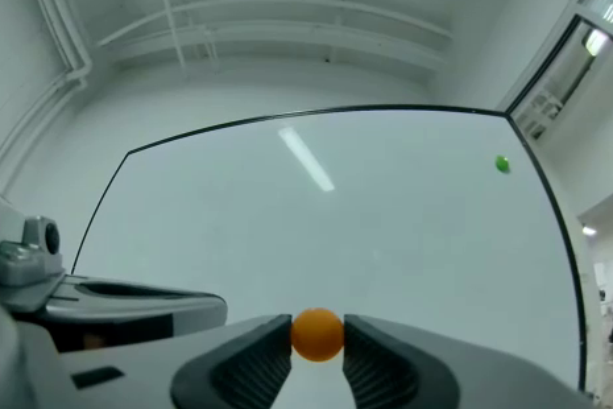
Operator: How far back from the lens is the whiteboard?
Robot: 10.2 in
